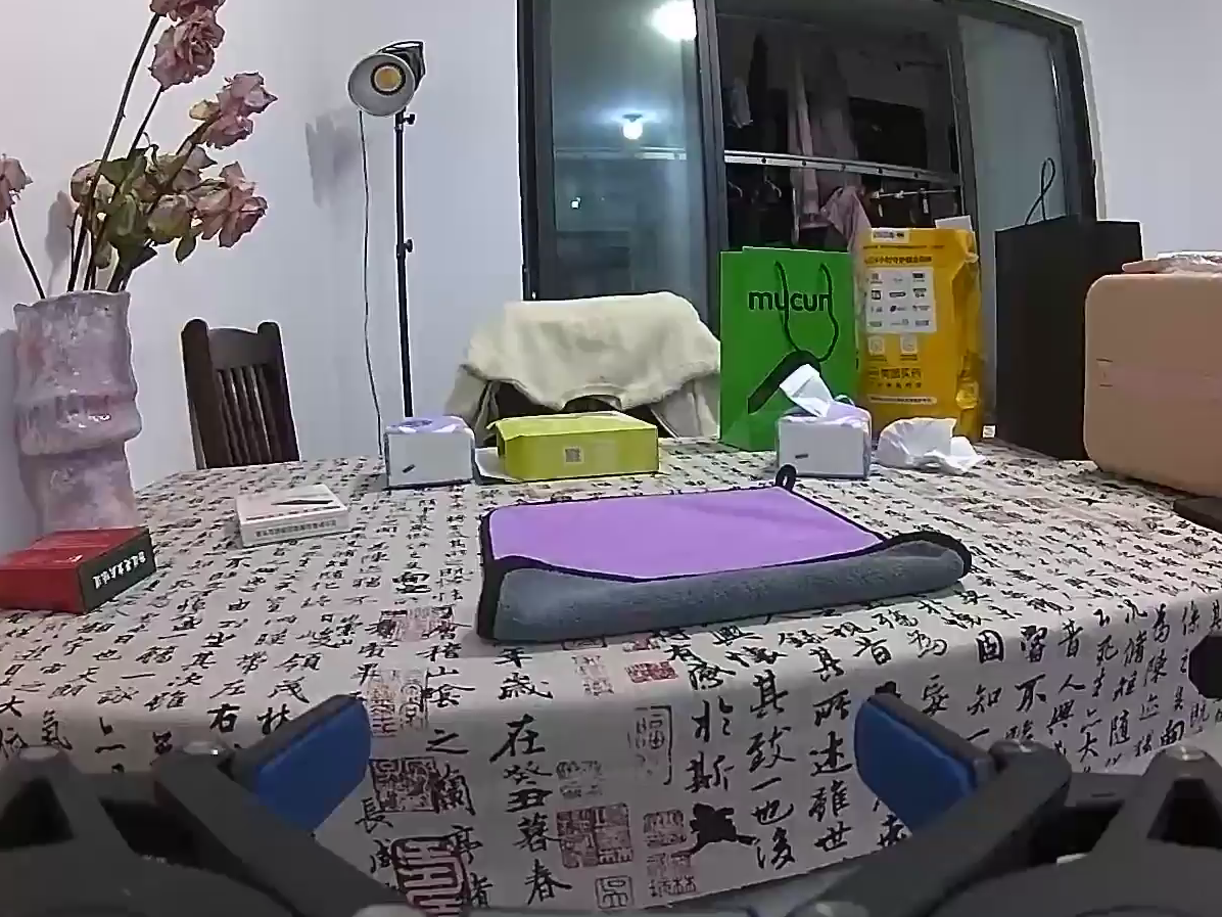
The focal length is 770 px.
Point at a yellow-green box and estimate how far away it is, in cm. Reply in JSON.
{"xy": [572, 442], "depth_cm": 83.7}
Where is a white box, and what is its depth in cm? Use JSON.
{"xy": [291, 510], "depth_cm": 62.6}
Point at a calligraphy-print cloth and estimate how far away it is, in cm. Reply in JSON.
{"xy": [721, 733], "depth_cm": 34.7}
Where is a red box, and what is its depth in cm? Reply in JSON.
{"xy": [68, 568], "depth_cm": 42.3}
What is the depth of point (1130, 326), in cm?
68.1
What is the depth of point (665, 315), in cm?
181.3
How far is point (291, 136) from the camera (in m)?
1.627
